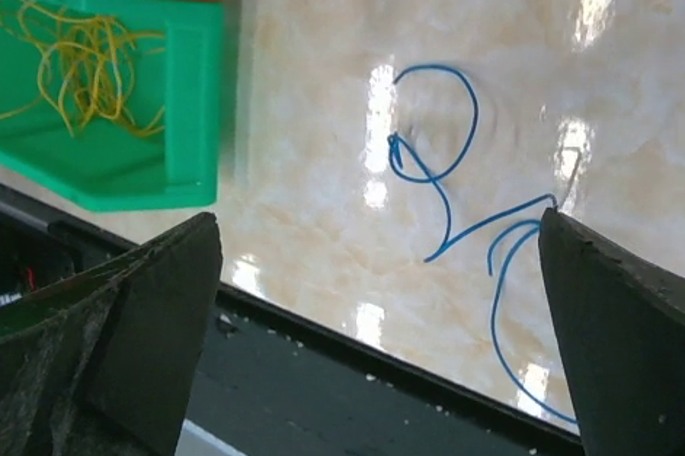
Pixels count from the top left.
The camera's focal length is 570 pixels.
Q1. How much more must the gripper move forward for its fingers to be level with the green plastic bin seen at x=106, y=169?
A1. The forward offset of the green plastic bin seen at x=106, y=169 from the gripper's fingertips along the approach axis is 12.8 cm.

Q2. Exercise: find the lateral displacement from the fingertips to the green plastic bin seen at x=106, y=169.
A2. The lateral move that lines the hand up with the green plastic bin seen at x=106, y=169 is 16.9 cm left.

